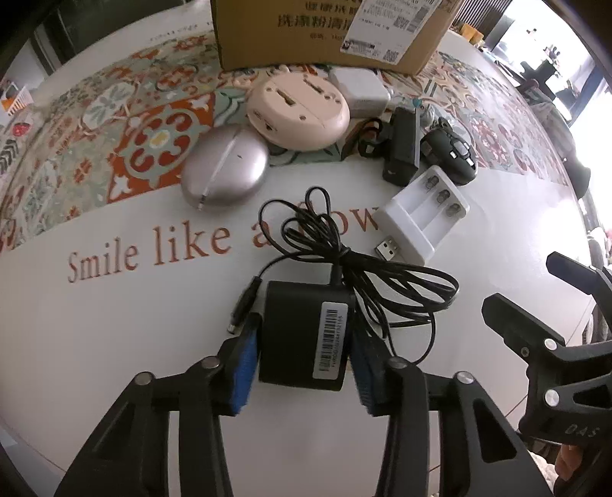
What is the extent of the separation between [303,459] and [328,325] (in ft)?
0.345

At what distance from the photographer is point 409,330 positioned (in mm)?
140

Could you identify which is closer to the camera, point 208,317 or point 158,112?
point 208,317

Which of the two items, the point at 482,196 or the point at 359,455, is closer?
the point at 359,455

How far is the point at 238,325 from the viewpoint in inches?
5.03

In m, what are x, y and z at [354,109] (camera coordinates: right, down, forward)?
(0.041, -0.120, 0.157)

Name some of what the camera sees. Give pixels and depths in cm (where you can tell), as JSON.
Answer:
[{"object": "white battery charger", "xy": [422, 215], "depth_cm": 15.2}, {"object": "black power adapter", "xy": [303, 337], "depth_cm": 10.1}, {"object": "cardboard box", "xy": [328, 34]}, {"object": "silver oval case", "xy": [224, 172], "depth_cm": 11.8}, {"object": "white plug block", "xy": [359, 91], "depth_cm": 14.4}, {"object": "tabletop", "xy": [114, 325], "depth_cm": 11.7}]

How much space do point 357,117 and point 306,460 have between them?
26.2 cm

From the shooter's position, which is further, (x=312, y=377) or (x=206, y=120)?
(x=206, y=120)

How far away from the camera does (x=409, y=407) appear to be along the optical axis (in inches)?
2.14

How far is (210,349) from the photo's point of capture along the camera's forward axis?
0.407 feet

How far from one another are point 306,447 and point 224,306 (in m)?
0.107

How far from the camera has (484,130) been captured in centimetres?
20.4

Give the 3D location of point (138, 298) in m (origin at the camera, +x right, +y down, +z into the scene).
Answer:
(-0.107, 0.025, 0.123)

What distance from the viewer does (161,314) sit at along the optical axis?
12.4 centimetres

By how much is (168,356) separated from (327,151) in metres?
0.176

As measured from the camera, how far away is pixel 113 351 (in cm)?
11.3

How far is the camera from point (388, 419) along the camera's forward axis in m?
0.127
